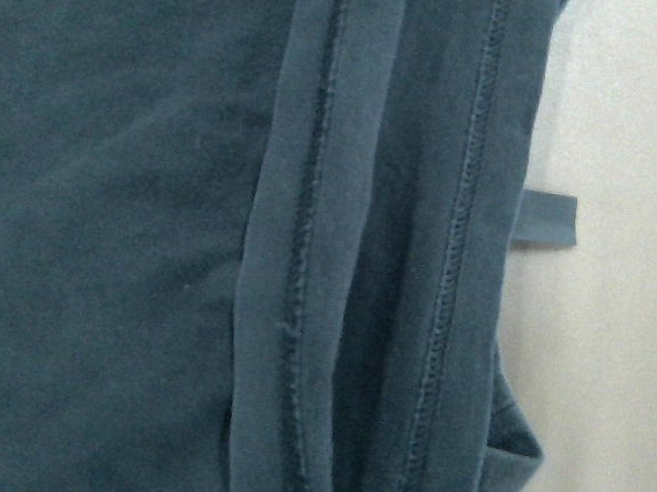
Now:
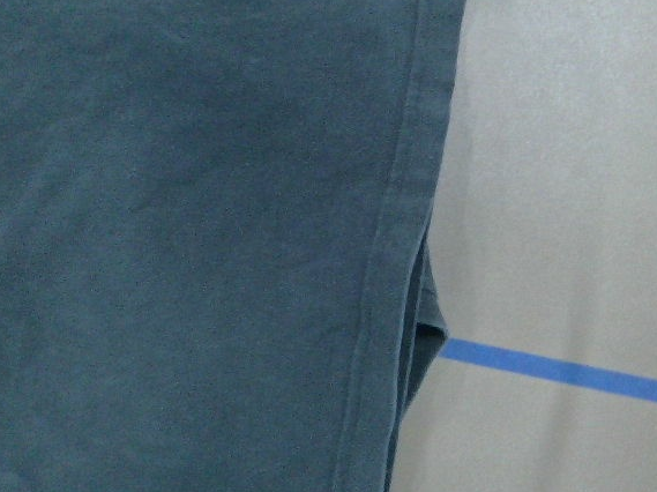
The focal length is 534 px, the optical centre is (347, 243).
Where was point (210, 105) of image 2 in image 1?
out of view
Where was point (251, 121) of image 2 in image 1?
out of view
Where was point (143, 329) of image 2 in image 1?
out of view
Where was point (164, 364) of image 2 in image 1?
out of view
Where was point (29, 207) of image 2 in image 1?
out of view
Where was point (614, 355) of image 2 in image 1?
out of view
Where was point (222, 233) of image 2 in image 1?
out of view
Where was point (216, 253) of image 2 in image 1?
out of view
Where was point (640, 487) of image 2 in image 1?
out of view
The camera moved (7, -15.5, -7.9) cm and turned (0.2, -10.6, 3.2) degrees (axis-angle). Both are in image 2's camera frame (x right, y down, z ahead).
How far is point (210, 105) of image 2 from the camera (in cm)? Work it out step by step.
Same point in image 1: out of view, so can't triangulate
Estimated depth ≈ 25.7 cm
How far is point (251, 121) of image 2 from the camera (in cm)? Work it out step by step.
Same point in image 1: out of view, so can't triangulate
Estimated depth ≈ 25.6 cm
